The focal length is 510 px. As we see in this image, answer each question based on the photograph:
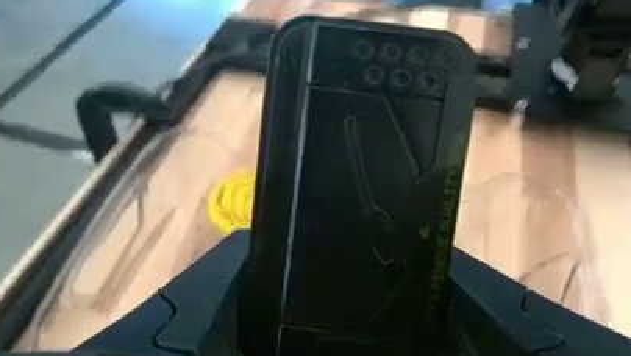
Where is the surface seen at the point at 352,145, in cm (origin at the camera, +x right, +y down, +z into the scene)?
(0.5, -0.5, 7.6)

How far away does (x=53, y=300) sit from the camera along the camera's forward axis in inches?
14.02

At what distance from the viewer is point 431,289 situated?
0.264ft

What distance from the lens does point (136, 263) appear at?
379mm

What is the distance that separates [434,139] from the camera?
7.6 centimetres

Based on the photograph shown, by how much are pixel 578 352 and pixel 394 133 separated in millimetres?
36

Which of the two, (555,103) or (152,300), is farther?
(555,103)

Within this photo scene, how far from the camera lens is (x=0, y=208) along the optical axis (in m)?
1.54

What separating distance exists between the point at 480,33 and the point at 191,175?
1.226 feet

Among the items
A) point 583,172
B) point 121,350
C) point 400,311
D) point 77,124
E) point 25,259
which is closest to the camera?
point 121,350

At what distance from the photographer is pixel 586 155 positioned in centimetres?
45.1

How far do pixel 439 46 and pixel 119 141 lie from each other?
0.43m

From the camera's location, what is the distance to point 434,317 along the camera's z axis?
8.2 centimetres

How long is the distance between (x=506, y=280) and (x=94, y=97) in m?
0.46

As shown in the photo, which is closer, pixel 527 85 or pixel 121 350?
pixel 121 350

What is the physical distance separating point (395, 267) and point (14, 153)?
6.473 feet

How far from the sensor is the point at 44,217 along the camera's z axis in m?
1.51

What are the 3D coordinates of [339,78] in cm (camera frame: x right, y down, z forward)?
(0.4, -1.5, 7.5)

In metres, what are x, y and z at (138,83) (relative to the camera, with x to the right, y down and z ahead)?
(-0.724, -0.386, 2.008)

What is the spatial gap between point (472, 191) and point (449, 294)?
1.185ft

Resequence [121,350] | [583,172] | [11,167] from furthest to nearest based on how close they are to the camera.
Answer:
[11,167], [583,172], [121,350]

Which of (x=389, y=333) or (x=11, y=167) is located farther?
(x=11, y=167)

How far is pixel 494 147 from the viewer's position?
461 millimetres
